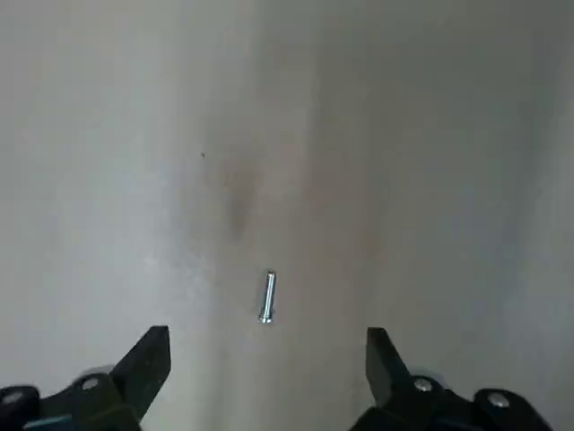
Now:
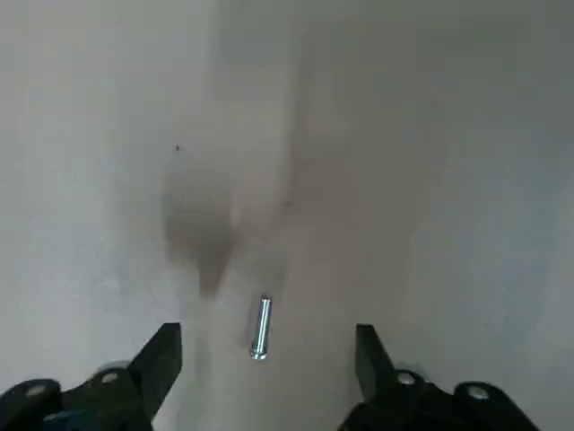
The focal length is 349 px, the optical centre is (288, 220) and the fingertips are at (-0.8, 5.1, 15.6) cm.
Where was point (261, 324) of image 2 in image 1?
[268, 292]
